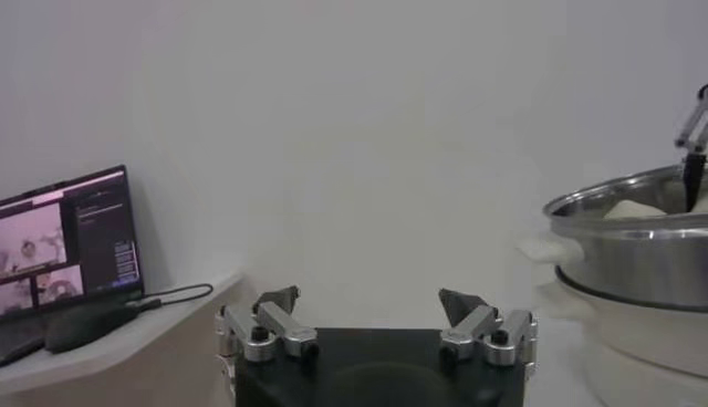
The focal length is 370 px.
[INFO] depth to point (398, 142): 67.0 cm
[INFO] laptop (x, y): (66, 226)
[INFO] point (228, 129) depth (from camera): 70.1 cm
